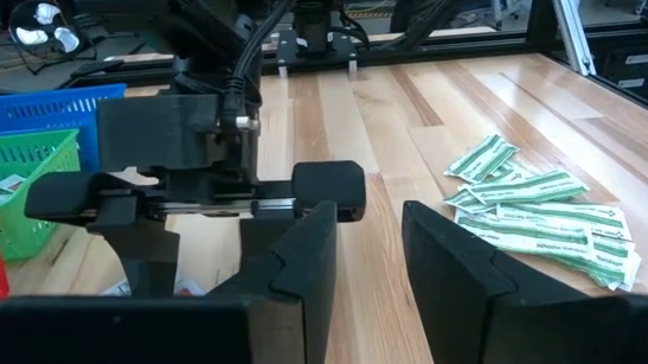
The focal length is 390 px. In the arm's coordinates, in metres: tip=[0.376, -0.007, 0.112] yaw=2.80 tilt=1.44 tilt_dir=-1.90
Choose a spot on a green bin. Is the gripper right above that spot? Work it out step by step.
Green bin: at (32, 154)
Spot straight below the gripper: below the picture
Offset right in the picture ≈ -0.288 m
Offset up in the picture ≈ 0.211 m
Picture right, in the arm's axes = (cos(yaw), sin(yaw)) = (cos(2.80), sin(2.80)) = (-0.942, 0.335)
Picture up, in the arm's axes = (-sin(yaw), cos(yaw)) = (-0.335, -0.942)
Move = offset right * picture right + offset up * picture up = -0.288 * (-0.942, 0.335) + 0.211 * (-0.335, -0.942) = (0.201, -0.295) m
Goal = tip + move = (0.376, -0.007) + (0.201, -0.295) = (0.577, -0.302) m
Distance to move = sqrt(0.201^2 + (-0.295)^2) = 0.357 m
Lined up (within 0.02 m)? 0.357 >= 0.02, so no
